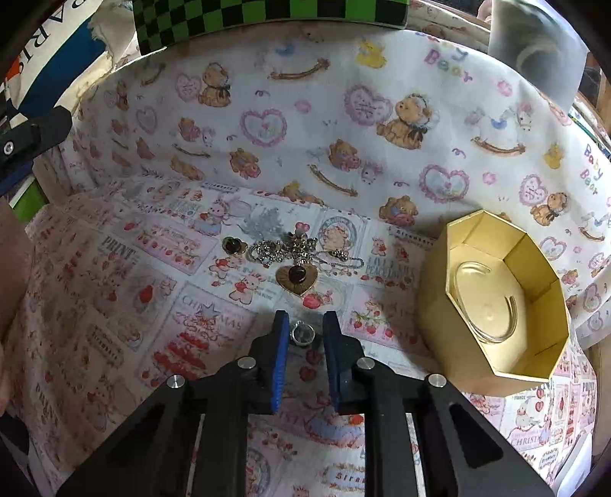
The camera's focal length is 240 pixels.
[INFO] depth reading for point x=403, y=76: 3.6 inches
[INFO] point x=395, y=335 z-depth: 4.9 inches
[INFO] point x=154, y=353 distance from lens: 4.4 inches
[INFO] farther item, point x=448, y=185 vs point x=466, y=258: point x=466, y=258
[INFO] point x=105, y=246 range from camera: 6.1 inches
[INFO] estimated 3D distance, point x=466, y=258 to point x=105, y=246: 12.1 inches
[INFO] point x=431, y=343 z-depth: 4.6 inches
